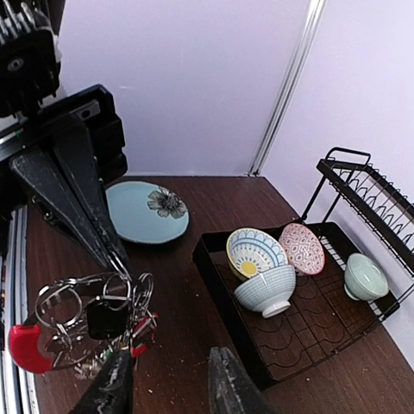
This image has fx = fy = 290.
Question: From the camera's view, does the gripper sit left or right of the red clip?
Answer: right

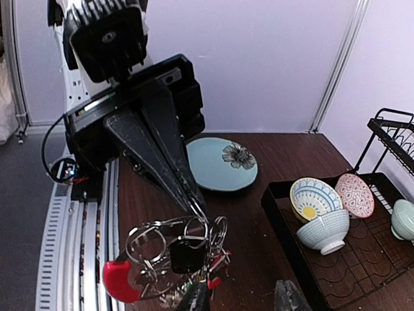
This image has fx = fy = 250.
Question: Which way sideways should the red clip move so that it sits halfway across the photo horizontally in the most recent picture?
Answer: right

